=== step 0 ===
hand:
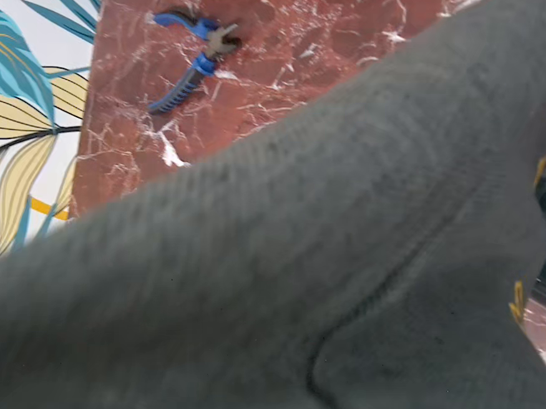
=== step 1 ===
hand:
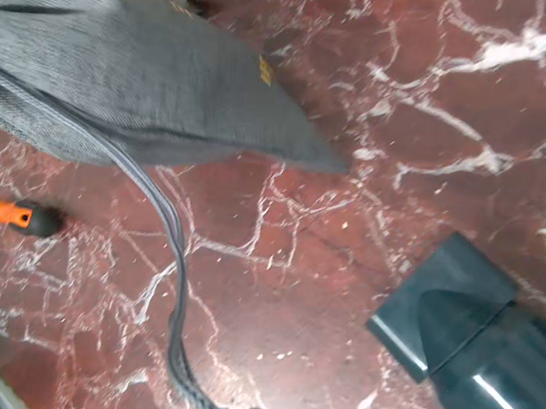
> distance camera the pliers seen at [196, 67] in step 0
~44.8 cm.
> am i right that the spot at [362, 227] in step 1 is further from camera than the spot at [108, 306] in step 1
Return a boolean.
False
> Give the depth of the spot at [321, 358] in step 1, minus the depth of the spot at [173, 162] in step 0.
-21.1 cm.
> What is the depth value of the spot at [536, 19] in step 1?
~27.3 cm.
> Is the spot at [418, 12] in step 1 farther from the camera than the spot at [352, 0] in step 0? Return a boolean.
False
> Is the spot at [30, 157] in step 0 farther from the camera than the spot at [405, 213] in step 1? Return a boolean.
True
